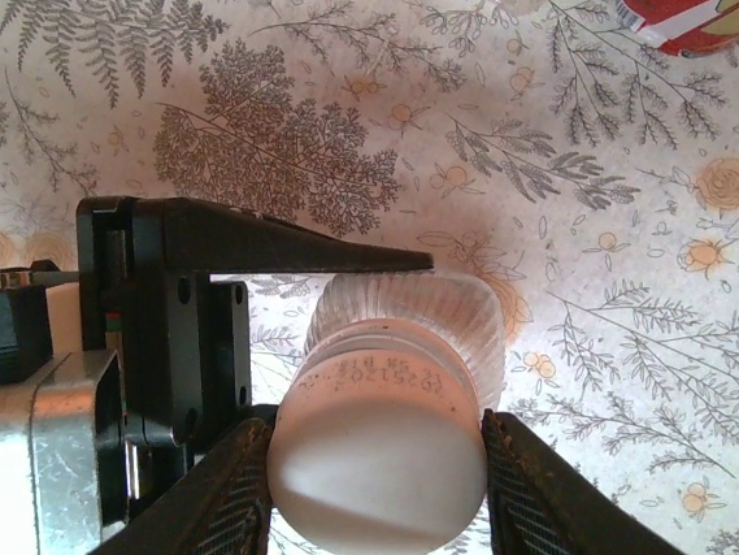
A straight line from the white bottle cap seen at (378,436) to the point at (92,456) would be 48 mm long.
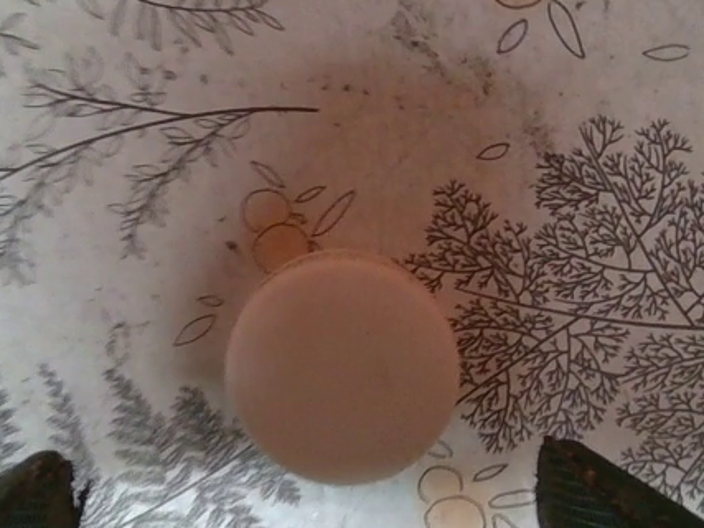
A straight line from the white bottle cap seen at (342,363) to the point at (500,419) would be 34 mm long.
